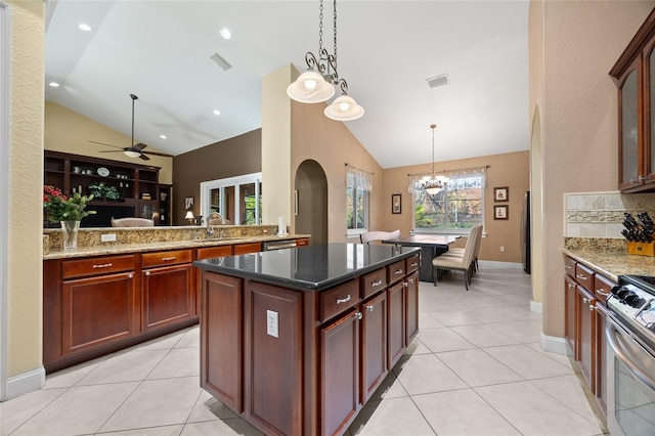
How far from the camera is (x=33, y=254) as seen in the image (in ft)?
5.85

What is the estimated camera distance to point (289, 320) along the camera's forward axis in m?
1.18

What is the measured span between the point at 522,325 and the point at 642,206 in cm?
145

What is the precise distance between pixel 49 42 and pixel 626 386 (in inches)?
282

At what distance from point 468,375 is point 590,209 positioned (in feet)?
5.23

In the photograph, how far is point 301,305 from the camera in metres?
1.15

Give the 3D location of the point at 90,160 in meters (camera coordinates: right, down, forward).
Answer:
(-5.89, -1.44, 6.88)

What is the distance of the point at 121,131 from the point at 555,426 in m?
9.65

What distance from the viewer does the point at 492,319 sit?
9.83 feet

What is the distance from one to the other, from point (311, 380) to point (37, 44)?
265cm

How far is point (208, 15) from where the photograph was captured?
3.39 m

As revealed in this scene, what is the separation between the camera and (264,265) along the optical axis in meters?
1.48

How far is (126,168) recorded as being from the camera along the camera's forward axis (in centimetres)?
759

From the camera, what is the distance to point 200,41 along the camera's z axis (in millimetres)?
3811

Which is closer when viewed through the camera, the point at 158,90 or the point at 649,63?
the point at 649,63

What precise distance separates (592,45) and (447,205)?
485 cm

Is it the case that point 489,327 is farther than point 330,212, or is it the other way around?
point 330,212

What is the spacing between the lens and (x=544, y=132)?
2.30 metres

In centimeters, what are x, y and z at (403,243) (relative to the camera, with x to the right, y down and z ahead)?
(128, 42, 466)

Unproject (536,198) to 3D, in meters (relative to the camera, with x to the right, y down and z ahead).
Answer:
(2.37, -0.23, 3.13)

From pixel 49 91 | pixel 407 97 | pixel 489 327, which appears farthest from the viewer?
pixel 49 91

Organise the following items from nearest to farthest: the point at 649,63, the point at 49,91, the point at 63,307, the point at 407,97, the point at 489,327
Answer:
the point at 649,63 → the point at 63,307 → the point at 489,327 → the point at 407,97 → the point at 49,91
